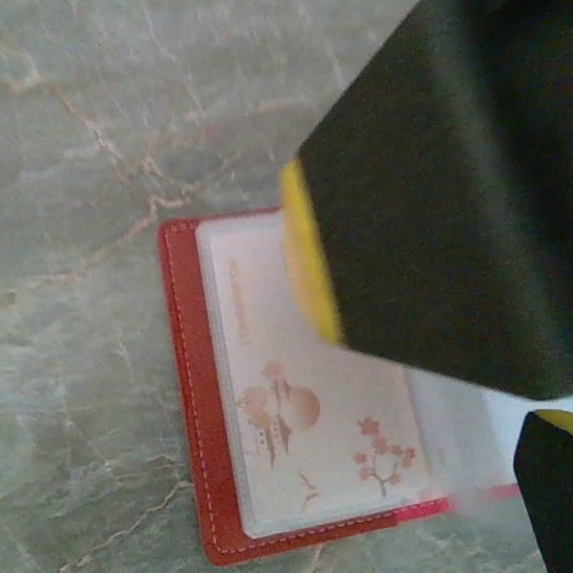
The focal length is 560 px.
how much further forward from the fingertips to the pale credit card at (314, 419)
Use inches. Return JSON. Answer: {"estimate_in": 2.5}
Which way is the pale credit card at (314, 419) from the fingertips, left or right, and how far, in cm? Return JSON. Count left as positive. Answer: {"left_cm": -2.3}
